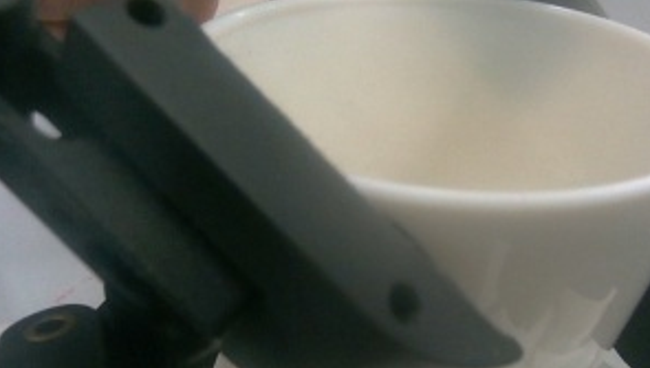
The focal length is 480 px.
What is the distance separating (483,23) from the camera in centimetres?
8.0

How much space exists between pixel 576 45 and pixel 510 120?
0.017 metres

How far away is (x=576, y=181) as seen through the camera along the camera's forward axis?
79mm

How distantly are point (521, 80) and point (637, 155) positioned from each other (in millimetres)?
23

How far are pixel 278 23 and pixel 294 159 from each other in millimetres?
31

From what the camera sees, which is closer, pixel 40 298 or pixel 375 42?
pixel 375 42

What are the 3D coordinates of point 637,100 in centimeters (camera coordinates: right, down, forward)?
(4.7, -1.3, 6.8)

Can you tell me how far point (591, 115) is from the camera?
7.5 centimetres

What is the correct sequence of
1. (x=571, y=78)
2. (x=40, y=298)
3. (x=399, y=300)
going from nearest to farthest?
(x=399, y=300) → (x=571, y=78) → (x=40, y=298)

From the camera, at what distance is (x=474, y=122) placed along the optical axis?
0.089 metres

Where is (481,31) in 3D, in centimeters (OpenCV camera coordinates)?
(2.7, -2.6, 8.0)

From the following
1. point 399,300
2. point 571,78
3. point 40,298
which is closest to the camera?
point 399,300

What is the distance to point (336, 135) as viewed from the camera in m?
0.090

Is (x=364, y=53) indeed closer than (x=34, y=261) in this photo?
Yes

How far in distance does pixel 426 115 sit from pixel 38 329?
7.1cm

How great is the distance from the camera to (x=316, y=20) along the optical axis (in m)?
0.078

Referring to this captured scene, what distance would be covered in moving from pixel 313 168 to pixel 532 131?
5.0 cm

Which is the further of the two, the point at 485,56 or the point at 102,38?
the point at 485,56

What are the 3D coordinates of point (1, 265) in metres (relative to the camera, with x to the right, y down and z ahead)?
(-0.151, 0.039, 0.237)

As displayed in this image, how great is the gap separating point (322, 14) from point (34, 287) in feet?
0.704

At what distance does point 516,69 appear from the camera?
81 millimetres

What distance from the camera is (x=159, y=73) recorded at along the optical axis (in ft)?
0.174

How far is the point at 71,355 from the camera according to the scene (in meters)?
0.062
